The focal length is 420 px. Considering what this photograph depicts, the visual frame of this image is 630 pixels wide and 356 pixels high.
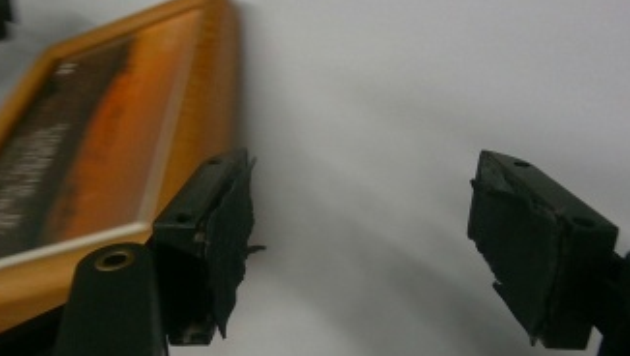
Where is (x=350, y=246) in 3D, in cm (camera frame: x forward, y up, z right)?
(16.2, -2.6, 1.4)

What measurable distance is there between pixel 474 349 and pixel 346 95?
0.115 meters

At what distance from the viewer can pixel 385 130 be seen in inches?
7.05

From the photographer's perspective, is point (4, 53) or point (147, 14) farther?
point (4, 53)

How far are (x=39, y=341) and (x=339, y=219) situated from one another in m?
0.115

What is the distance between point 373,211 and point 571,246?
100mm

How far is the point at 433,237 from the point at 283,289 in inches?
2.36

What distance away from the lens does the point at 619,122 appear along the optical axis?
151 millimetres

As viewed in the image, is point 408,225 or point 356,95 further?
point 356,95

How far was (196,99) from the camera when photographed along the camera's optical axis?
0.570 feet

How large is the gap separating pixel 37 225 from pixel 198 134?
69 millimetres

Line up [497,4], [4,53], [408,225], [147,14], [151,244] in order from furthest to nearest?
[4,53] > [147,14] > [497,4] > [408,225] > [151,244]

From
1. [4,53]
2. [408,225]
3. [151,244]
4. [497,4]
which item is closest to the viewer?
[151,244]

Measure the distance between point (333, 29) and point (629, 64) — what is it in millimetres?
129

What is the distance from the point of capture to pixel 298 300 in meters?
0.159

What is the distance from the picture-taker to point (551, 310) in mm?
73

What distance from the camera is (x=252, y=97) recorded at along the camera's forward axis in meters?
0.209

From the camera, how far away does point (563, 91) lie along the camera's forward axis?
16.3 cm

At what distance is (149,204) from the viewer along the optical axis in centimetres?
14.3

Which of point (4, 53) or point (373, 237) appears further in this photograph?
point (4, 53)

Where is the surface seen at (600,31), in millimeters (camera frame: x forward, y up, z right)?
(169, 60, 118)

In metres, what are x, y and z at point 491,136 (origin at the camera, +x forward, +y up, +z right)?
(0.164, 0.016, 0.070)

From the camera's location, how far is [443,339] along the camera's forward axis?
5.48 inches
